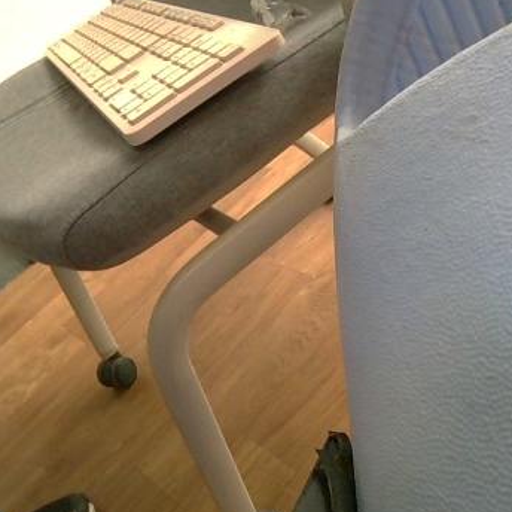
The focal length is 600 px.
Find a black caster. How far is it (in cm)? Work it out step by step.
Pixel: (118, 371)
Opposite edges: (97, 371), (136, 371)
Span in pixels = 136 - 97 = 39 px
Physical span: about 5.7 cm
Depth = focal length * physical span / span in pixels = 600 * 5.7 / 39 = 87.7 cm
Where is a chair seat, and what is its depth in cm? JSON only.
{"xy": [55, 183], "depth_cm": 43.8}
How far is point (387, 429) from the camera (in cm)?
7.5
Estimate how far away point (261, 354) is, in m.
0.901
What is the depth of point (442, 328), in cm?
6.9
